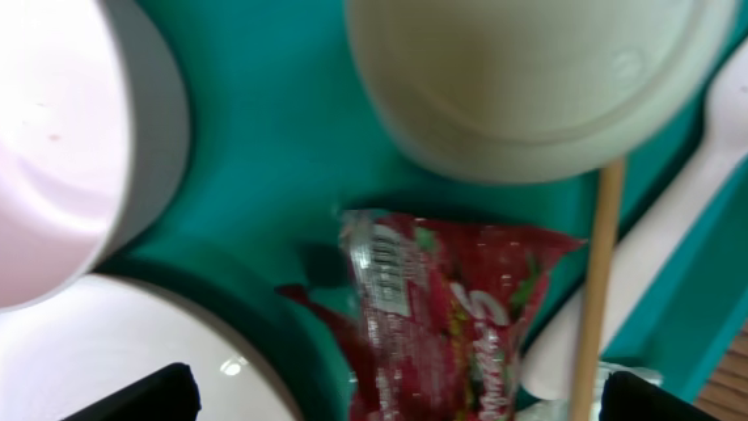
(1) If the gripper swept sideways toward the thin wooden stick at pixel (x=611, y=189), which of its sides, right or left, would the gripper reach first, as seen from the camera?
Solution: Left
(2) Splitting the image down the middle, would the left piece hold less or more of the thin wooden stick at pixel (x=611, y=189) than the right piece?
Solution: Less
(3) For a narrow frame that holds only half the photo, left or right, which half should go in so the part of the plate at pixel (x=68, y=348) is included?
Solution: Left
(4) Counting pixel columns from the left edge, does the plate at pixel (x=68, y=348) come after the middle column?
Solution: No
